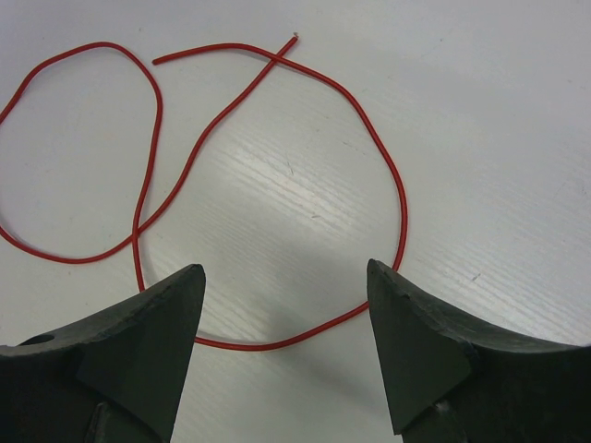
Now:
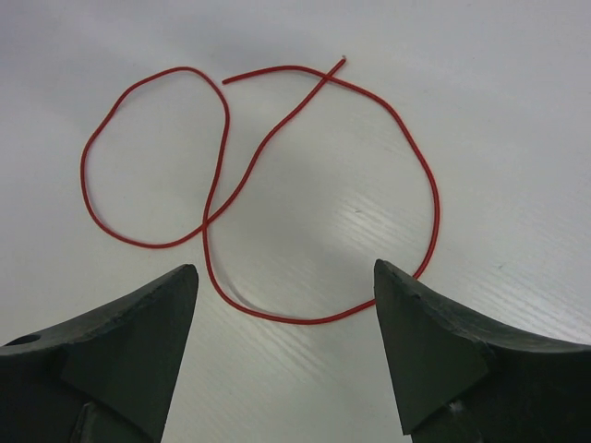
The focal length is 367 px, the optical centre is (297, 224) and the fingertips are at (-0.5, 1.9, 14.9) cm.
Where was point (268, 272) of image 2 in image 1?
[212, 291]
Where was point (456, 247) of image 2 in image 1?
[426, 257]
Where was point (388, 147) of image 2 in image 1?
[347, 141]
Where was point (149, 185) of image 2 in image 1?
[66, 187]
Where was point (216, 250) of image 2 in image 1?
[151, 265]
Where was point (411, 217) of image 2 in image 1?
[375, 223]
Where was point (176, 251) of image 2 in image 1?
[103, 266]
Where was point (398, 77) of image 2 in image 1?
[358, 60]
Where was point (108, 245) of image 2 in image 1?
[18, 261]
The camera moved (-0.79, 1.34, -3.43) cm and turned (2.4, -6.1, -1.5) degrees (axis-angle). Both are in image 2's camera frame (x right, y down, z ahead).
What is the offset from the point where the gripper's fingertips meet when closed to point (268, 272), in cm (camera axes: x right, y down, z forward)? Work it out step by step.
Same point in image 1: (212, 291)
Lens distortion: small
With the camera's turn undone = (212, 291) rotated by (-2.4, 6.1, 1.5) degrees = (250, 304)
Parallax in y = 304 − 272 = 32 px
Pixels from centre = 304 − 224 = 80 px
Depth = (focal length × move down − pixels from centre × move ahead) / parallax = (367 × 1.34 − 80 × (-3.43)) / 32 = (491.78 − (-274.4)) / 32 = 766.18 / 32 = 23.9 cm
Right of the camera = (x − centre x) × depth / focal length = (268 − 297) × 23.9 / 367 = -1.9 cm
Down from the camera = (y − centre y) × depth / focal length = (272 − 224) × 23.9 / 367 = 3.1 cm
Offset = (right, down, depth) − fingertips = (-1.9, 3.1, 23.9) − (-0.5, 1.9, 14.9) = (-1.4, 1.2, 9.0) cm
Would closing now pinch that exact spot? no
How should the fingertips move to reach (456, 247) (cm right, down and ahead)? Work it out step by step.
Same point in image 1: (426, 257)
Lens distortion: small
With the camera's turn undone = (426, 257) rotated by (-2.4, 6.1, 1.5) degrees = (471, 278)
Parallax in y = 278 − 247 = 31 px
Pixels from centre = 278 − 224 = 54 px
Depth = (focal length × move down − pixels from centre × move ahead) / parallax = (367 × 1.34 − 54 × (-3.43)) / 31 = (491.78 − (-185.22)) / 31 = 677 / 31 = 21.8 cm
Right of the camera = (x − centre x) × depth / focal length = (456 − 297) × 21.8 / 367 = 9.4 cm
Down from the camera = (y − centre y) × depth / focal length = (247 − 224) × 21.8 / 367 = 1.4 cm
Offset = (right, down, depth) − fingertips = (9.4, 1.4, 21.8) − (-0.5, 1.9, 14.9) = (9.9, -0.5, 6.9) cm
Would closing now pinch that exact spot? no
